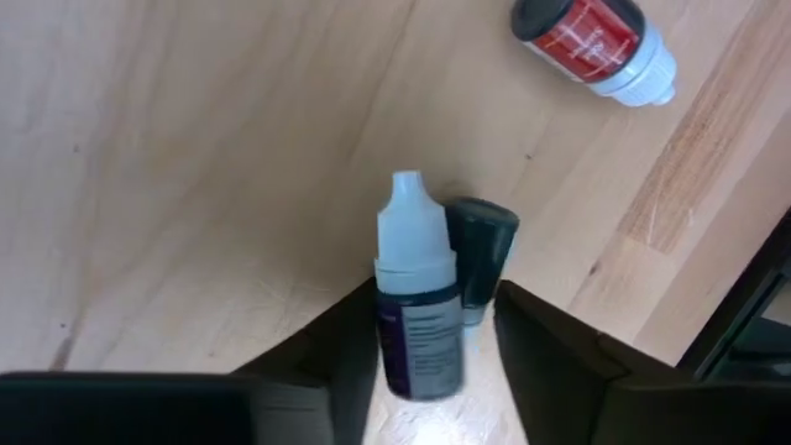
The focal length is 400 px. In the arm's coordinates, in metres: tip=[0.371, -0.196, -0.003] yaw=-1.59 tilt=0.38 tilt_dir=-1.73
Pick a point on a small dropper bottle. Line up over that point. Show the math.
Small dropper bottle: at (418, 308)
Spot straight below the gripper: (436, 296)
Offset right in the picture ≈ -0.014 m
Offset up in the picture ≈ 0.012 m (measured in the arm's xy plane; from this camera angle, the point appears below the landing spot)
Picture right, in the arm's axes = (cos(yaw), sin(yaw)) = (cos(-1.59), sin(-1.59)) = (-0.019, -1.000)
Picture up, in the arm's axes = (-sin(yaw), cos(yaw)) = (1.000, -0.019)
Move = offset right * picture right + offset up * picture up = -0.014 * (-0.019, -1.000) + 0.012 * (1.000, -0.019) = (0.012, 0.014) m
Goal = tip + move = (0.371, -0.196) + (0.012, 0.014) = (0.383, -0.182) m
Distance to move = sqrt(0.012^2 + 0.014^2) = 0.018 m
Lined up before moving (within 0.02 m)? 0.018 < 0.02, so yes
